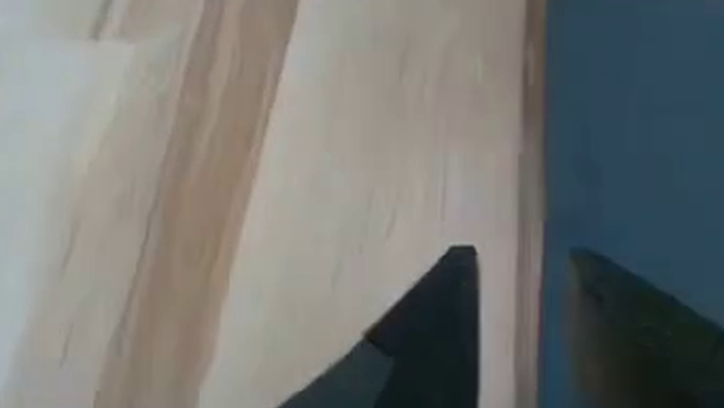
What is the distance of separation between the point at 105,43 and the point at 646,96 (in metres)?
0.158

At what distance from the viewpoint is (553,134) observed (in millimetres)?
182

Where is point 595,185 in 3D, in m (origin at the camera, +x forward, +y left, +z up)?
(0.173, -0.060, 0.005)

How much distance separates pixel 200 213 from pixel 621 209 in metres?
0.107

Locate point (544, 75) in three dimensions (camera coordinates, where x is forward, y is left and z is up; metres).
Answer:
(0.192, -0.052, 0.037)

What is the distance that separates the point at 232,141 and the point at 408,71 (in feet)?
0.172

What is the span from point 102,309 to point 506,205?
0.328 ft

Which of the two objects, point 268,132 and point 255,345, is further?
point 268,132

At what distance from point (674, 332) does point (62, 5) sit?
0.210m

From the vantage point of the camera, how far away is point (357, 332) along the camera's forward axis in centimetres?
16.4

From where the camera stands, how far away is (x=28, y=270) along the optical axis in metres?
0.182

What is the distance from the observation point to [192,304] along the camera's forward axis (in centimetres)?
17.3

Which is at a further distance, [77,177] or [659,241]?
[77,177]

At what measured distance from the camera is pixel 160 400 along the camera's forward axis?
6.40 inches

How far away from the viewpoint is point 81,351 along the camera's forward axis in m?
0.170

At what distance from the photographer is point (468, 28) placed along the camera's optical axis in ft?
0.668

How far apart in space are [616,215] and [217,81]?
0.117 metres

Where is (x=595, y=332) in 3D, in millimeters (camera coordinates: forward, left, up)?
(88, -30, -17)

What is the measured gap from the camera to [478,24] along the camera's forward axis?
203mm

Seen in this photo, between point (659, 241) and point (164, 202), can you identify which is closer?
point (659, 241)

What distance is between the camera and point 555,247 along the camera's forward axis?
0.547ft
